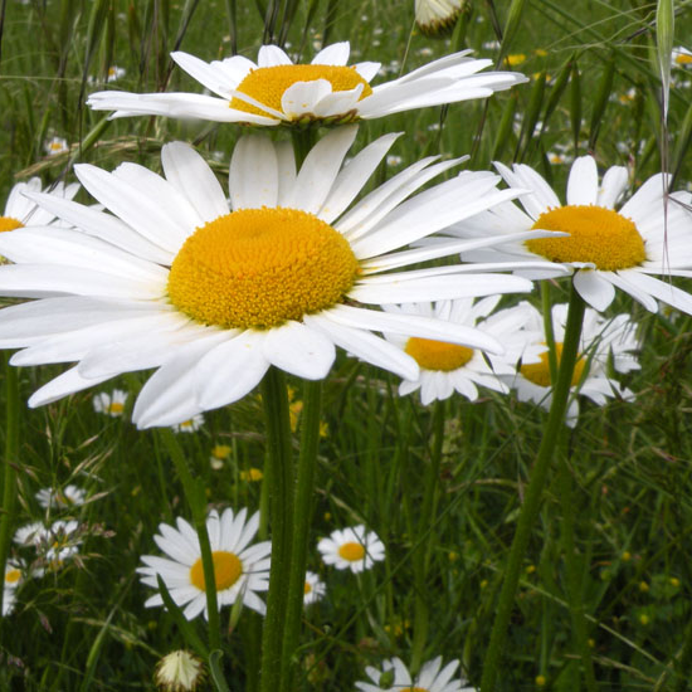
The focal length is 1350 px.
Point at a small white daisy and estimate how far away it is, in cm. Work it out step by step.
Pixel: (307, 88)
Edge pixels: (88, 103), (522, 77)
Span in the image = sqrt((522 - 88)**2 + (103 - 77)**2) = 435 px
True span ~ 4.4 cm
Depth = focal length * true span / span in the image = 1350 * 4.4 / 435 = 13.7 cm
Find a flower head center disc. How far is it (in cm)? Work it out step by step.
Pixel: (261, 268)
Edge pixels: (167, 281), (354, 256)
Span in the image = sqrt((354 - 167)**2 + (281 - 256)**2) = 189 px
True span ~ 1.7 cm
Depth = focal length * true span / span in the image = 1350 * 1.7 / 189 = 12.1 cm
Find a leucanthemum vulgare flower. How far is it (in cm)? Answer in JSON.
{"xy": [233, 272], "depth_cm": 12.4}
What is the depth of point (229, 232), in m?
0.13
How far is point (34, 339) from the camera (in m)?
0.12
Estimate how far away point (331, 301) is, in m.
0.13
